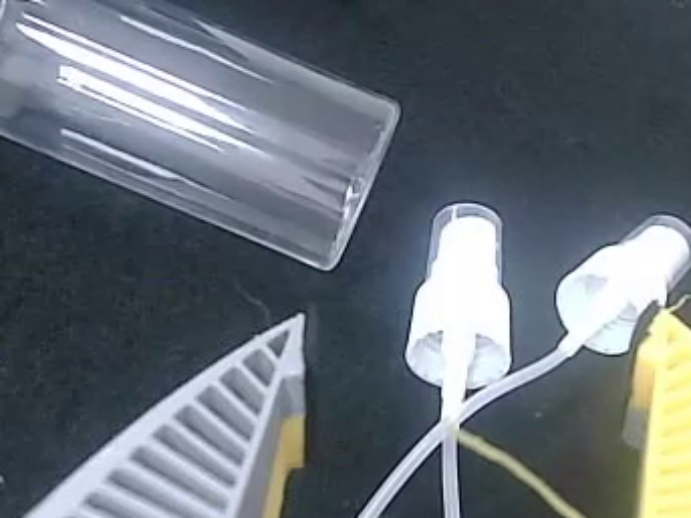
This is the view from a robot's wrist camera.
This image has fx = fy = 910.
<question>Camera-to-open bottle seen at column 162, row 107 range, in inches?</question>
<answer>about 8.2 inches</answer>
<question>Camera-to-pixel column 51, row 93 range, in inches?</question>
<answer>about 8.3 inches</answer>
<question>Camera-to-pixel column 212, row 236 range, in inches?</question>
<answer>about 9.0 inches</answer>
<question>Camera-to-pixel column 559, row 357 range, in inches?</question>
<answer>about 9.1 inches</answer>
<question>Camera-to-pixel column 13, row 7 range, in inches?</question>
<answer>about 8.3 inches</answer>
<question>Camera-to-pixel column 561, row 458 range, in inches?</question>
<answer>about 8.5 inches</answer>
